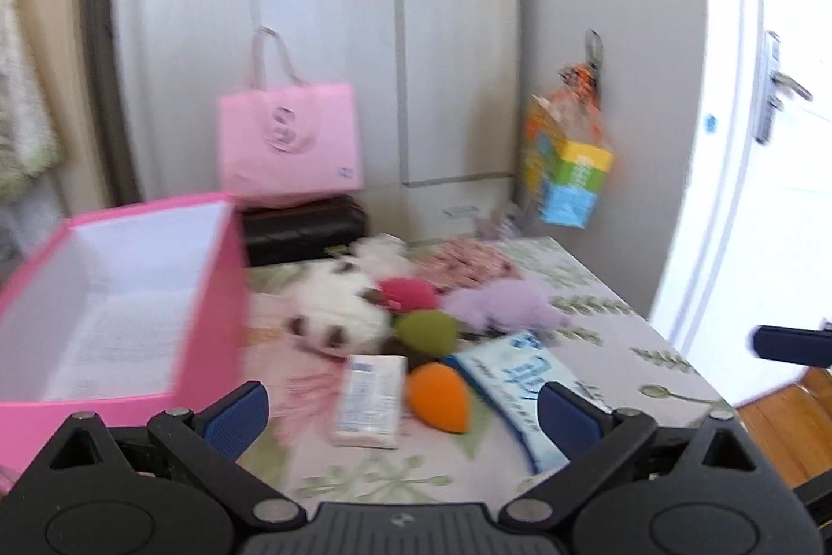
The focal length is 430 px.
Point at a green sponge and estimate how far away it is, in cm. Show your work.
Pixel: (427, 331)
Edges: (392, 322), (458, 341)
Apparent size = √((458 - 392)² + (341 - 322)²) = 69 px
True size ≈ 5.8 cm
Distance from the camera = focal length · true size / apparent size = 430 · 5.8 / 69 = 36.1 cm
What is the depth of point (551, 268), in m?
0.49
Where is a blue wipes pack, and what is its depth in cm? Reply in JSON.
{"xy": [517, 385], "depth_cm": 30.6}
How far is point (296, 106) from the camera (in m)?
0.90
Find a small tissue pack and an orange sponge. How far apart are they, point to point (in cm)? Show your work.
Small tissue pack: pixel (369, 410), depth ≈ 28.4 cm
Orange sponge: pixel (442, 398), depth ≈ 28.9 cm
Gap across the image ≈ 5.0 cm
Depth gap = 28.9 - 28.4 = 0.5 cm
Total distance = √(gap across the image² + depth gap²) = √(5.0² + 0.5²) = 5.0 cm
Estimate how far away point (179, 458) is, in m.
0.07
